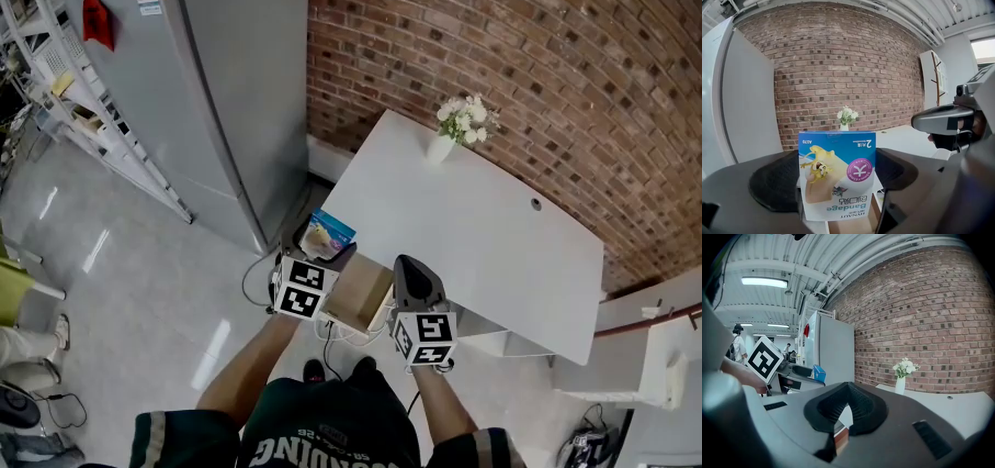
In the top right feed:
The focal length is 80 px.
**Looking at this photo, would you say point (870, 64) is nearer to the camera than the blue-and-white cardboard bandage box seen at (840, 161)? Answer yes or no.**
no

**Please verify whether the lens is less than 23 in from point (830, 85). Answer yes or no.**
no

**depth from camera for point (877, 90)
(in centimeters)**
91.5 cm

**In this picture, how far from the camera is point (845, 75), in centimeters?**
76.6 cm

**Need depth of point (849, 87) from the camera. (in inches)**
31.6 in

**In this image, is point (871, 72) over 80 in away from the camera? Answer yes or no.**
no

